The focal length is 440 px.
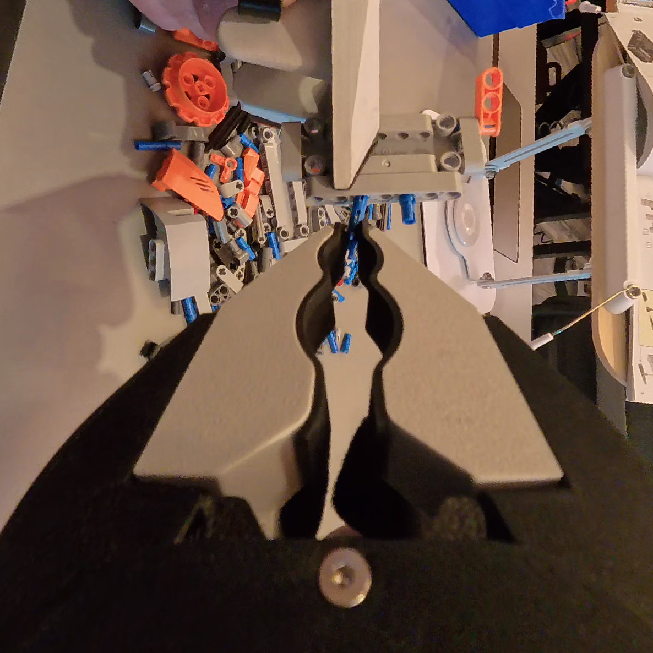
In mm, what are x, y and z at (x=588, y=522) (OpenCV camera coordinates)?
(35, 25, 61)

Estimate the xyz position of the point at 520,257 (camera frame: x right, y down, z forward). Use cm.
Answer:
(29.2, -10.9, 64.0)

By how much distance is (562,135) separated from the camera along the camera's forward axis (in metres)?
0.406

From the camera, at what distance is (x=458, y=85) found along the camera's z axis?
487 mm

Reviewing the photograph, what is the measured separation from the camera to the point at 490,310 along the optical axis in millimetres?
551

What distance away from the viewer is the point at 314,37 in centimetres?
14.2

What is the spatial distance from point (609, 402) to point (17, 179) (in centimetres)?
148.3

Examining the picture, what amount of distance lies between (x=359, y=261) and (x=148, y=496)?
0.081m

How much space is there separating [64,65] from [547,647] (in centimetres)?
26.2

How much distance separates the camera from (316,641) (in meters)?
0.049

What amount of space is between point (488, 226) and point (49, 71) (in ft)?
1.580

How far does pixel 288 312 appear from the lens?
9.5 centimetres

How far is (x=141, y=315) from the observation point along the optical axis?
236 mm

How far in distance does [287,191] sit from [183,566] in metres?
0.266

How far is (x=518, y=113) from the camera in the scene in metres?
0.634

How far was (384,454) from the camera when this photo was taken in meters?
0.079

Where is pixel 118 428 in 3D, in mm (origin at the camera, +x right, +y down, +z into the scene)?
(-32, 15, 74)
